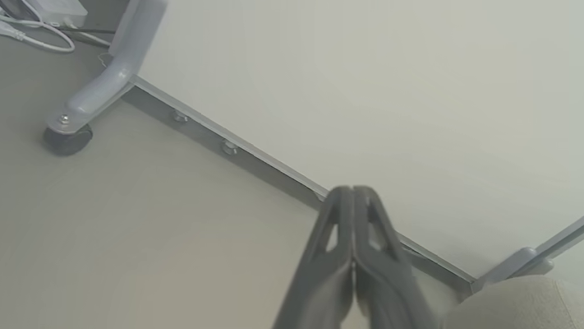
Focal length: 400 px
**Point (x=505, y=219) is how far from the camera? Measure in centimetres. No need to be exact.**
Relative to the camera, point (x=505, y=219) sits at a depth of 85 cm.

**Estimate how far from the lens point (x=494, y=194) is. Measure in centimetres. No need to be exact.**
Point (x=494, y=194) lies at roughly 81 cm from the camera.

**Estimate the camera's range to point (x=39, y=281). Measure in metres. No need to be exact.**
The camera sees point (x=39, y=281) at a depth of 0.54 m.

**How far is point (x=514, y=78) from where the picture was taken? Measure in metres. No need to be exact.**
The estimated depth of point (x=514, y=78) from the camera is 0.66 m.

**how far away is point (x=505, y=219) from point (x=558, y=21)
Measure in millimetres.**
The direct distance between point (x=558, y=21) and point (x=505, y=219) works out to 446 mm.

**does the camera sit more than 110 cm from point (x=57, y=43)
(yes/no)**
No

